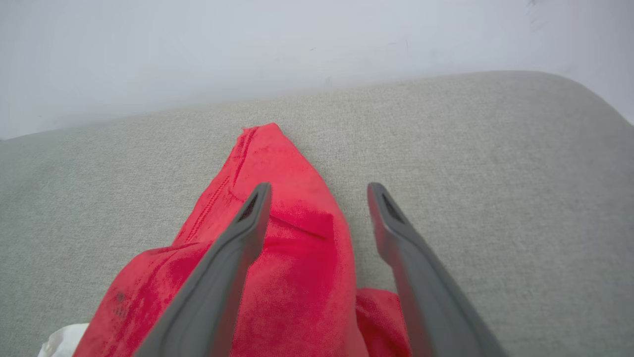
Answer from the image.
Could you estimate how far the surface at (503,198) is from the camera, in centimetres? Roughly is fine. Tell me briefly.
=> From the lens, the surface at (503,198) is about 19 centimetres away.
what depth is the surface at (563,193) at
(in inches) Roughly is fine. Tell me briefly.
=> From the viewpoint of this photo, the surface at (563,193) is 7 inches away.
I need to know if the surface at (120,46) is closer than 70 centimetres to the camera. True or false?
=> True.
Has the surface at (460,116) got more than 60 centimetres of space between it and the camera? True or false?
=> False.
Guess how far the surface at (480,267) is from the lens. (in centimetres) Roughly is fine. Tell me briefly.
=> The z-distance from the camera to the surface at (480,267) is 16 centimetres.
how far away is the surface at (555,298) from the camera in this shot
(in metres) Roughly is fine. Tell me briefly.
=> The surface at (555,298) appears at a camera distance of 0.15 metres.
